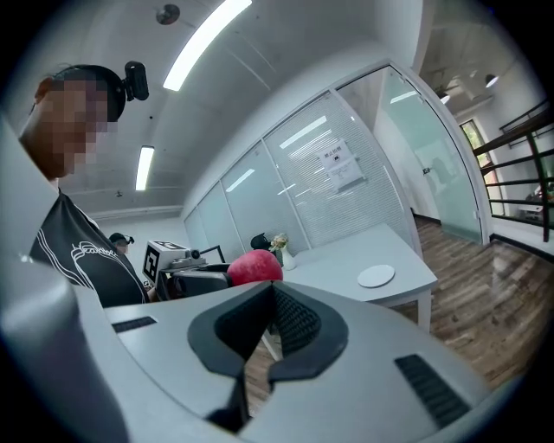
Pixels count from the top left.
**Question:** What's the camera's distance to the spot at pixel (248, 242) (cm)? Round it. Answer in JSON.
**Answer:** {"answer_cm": 212}

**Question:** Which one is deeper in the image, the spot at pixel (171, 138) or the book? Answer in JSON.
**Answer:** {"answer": null}

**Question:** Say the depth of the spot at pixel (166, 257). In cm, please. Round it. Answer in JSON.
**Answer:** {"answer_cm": 18}

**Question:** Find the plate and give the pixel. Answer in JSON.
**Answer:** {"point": [376, 276]}

